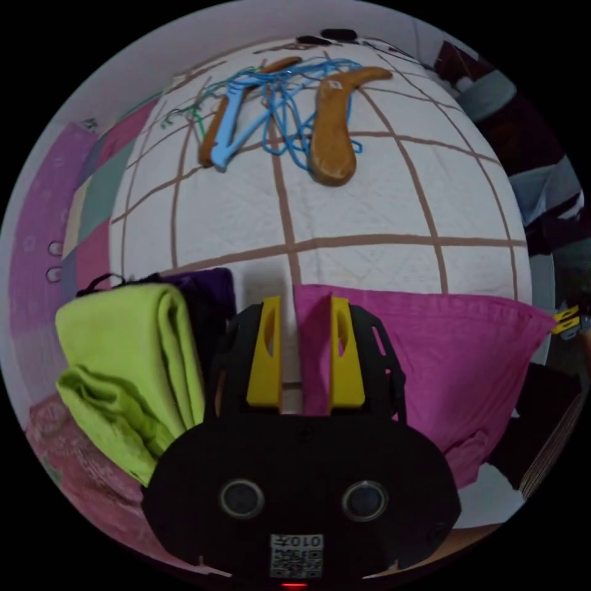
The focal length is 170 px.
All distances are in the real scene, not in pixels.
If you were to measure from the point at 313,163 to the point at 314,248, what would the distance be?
3.92 inches

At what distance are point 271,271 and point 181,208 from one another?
0.579 feet

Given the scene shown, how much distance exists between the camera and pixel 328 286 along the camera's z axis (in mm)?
175

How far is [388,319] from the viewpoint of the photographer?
0.551 ft

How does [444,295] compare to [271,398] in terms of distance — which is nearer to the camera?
[271,398]

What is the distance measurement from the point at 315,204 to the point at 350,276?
0.09 m

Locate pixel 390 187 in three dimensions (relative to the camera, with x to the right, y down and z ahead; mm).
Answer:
(113, -138, 164)

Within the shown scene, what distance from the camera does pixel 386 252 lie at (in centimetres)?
16.9

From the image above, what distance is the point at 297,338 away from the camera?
0.602ft

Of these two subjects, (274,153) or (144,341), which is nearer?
(144,341)

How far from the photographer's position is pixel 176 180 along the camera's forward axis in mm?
197

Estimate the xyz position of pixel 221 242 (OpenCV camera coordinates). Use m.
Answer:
(-0.092, -0.071, 0.190)

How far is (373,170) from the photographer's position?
16.4 centimetres

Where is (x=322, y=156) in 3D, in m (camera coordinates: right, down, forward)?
(0.028, -0.163, 0.151)

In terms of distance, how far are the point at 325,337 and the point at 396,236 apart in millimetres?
137

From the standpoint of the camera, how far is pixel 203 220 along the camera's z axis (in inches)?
7.58

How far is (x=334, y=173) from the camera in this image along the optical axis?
0.15 m

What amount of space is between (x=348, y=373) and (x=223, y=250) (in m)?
0.19

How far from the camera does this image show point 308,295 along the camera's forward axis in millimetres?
178

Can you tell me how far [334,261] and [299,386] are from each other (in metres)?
0.15

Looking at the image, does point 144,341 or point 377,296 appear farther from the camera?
point 377,296
